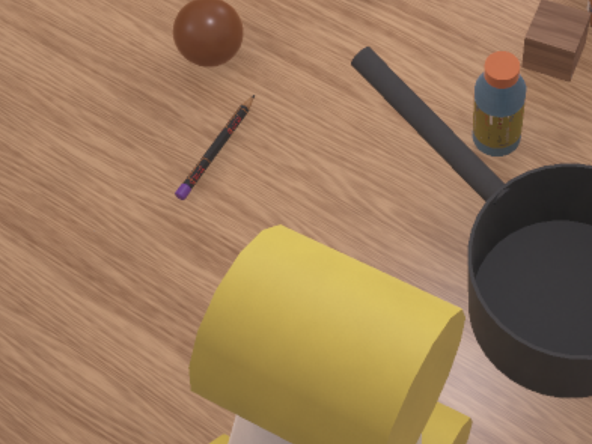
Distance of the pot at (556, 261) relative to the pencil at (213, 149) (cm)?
approx. 33 centimetres

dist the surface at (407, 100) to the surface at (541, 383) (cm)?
approx. 25 centimetres

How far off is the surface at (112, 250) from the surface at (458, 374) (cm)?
approx. 33 centimetres

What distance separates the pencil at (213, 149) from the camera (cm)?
approx. 109 centimetres

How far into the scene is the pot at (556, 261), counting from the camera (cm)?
approx. 101 centimetres

